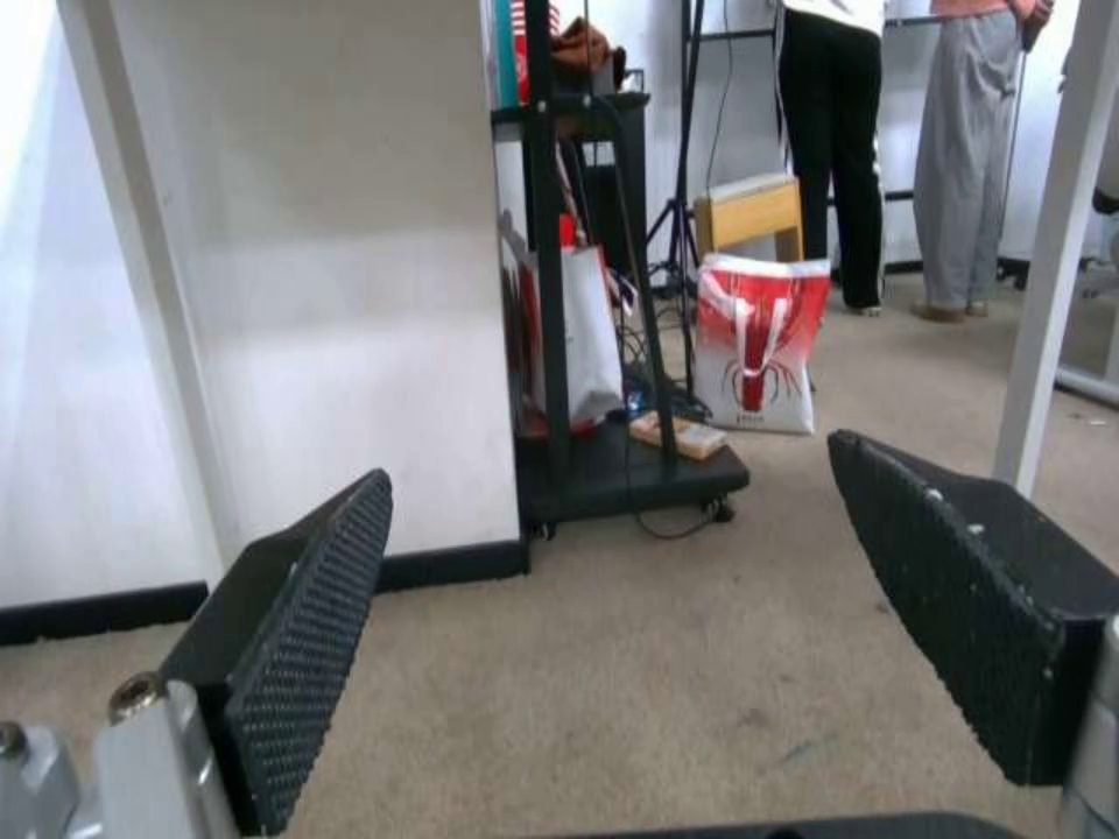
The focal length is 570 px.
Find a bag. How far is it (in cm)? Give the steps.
Position in the image: (759, 316)
Edge pixels: (695, 339), (812, 346)
Span in the image = √((812 - 695)² + (346 - 339)²) = 117 px
Actual span ≈ 26.0 cm
Depth = focal length · actual span / span in the image = 570 · 26.0 / 117 = 126.7 cm
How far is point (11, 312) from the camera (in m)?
0.78
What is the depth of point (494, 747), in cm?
64.9
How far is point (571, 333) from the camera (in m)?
1.07
